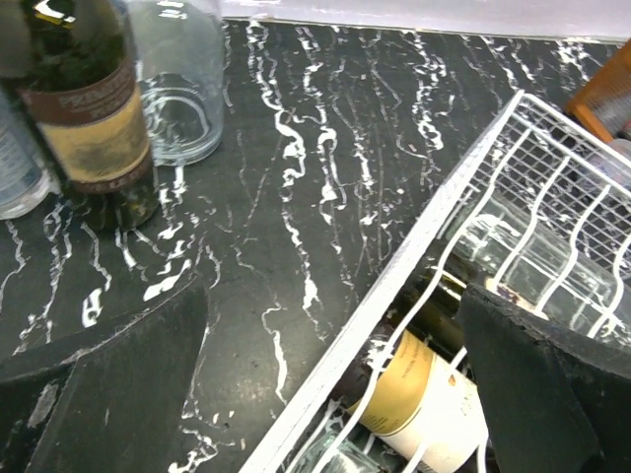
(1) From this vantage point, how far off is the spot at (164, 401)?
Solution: 11.6 centimeters
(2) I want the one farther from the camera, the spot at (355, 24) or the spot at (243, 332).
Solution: the spot at (355, 24)
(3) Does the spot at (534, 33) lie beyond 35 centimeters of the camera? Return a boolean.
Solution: true
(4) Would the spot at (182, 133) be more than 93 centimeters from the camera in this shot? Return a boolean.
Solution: false
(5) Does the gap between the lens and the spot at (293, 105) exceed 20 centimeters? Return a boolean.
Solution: true
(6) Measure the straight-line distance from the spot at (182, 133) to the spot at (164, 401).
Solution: 31.7 centimeters
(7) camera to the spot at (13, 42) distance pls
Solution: 21.3 centimeters
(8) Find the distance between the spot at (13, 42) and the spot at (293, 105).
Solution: 29.8 centimeters
